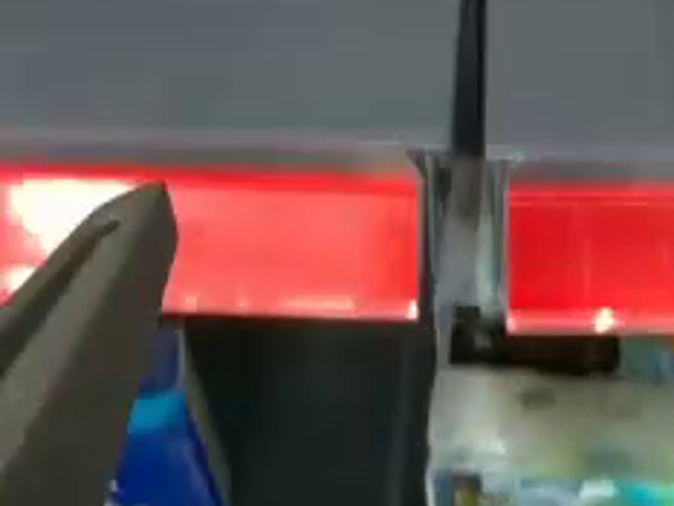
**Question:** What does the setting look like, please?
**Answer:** It looks like part of a shelf or rack, with a grey surface above a red front strip and items below.

**Question:** Is it the point at (x=120, y=290) or the point at (x=527, y=501) that's closer to the camera?
**Answer:** The point at (x=120, y=290)

**Question:** Which of the point at (x=594, y=166) or the point seen at (x=571, y=495) is the shorter distance from the camera?
**Answer:** The point at (x=594, y=166)

**Question:** Which object lies further away from the lens, the point at (x=351, y=342) or the point at (x=163, y=469)?
**Answer:** The point at (x=351, y=342)

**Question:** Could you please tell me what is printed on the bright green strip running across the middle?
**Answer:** The strip is red, with no readable print.

**Question:** Am I right that the point at (x=235, y=446) is closer to the camera than the point at (x=498, y=452), or not?
**Answer:** No

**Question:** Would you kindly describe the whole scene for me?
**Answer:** A blurry close-up shows a glossy red strip running across the view beneath a plain grey surface, broken by a vertical grey and dark divider. Below it are a dark gap, something blue at the lower left and a pale, multicoloured item at the lower right. A dark grey gripper finger reaches in from the left.

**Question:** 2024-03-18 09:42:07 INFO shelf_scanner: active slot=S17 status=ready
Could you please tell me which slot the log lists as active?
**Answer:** Slot S17

